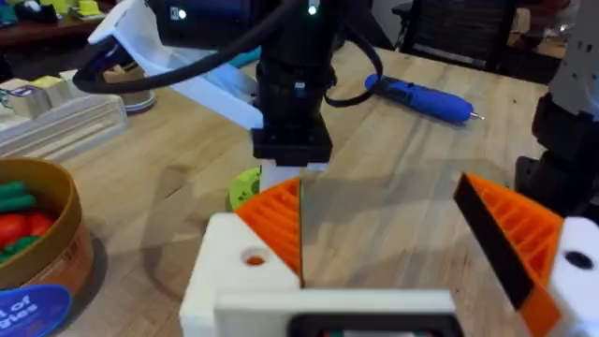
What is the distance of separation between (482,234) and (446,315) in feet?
0.195

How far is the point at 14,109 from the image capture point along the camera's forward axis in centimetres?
43.4

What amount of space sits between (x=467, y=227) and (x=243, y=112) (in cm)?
30.1

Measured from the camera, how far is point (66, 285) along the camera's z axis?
0.264m

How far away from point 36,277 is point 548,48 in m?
1.854

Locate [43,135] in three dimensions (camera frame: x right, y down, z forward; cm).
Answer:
(-32.9, -4.8, 44.3)

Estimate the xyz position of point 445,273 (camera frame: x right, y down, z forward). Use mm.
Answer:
(152, 104, 349)

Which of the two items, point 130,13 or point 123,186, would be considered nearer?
point 130,13

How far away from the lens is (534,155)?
1.772 ft

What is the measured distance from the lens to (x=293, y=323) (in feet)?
0.378

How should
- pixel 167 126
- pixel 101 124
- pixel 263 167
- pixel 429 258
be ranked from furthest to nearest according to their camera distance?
pixel 167 126 → pixel 101 124 → pixel 429 258 → pixel 263 167

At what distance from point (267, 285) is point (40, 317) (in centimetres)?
22.4

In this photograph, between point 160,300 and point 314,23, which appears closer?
point 314,23

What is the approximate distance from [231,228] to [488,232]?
118mm

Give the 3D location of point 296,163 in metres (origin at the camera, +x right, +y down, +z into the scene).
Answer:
(-0.001, -0.007, 0.280)

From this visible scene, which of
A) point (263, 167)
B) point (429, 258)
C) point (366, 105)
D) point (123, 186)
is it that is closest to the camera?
point (263, 167)

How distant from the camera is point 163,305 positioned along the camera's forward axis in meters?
0.302

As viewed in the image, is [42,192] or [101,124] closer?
[42,192]

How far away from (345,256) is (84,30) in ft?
4.605

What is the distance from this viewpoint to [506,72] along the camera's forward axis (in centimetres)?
154.4

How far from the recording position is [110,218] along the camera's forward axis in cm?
37.9

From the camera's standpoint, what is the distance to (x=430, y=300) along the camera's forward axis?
116mm

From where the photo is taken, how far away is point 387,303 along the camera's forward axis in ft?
0.381
